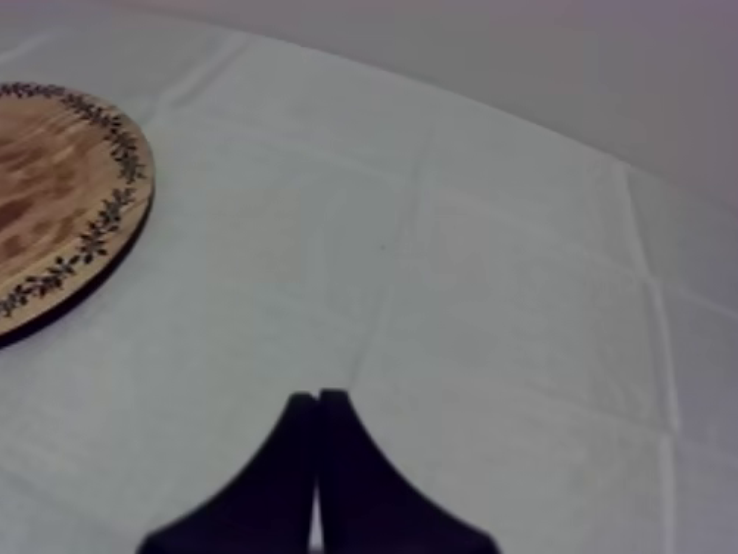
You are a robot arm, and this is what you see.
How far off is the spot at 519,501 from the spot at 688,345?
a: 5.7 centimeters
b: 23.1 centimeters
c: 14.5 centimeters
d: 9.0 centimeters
b
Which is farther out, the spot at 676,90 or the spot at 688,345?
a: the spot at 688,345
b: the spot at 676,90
b
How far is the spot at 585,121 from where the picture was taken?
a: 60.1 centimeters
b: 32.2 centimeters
a
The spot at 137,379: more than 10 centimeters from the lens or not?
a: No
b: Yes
b
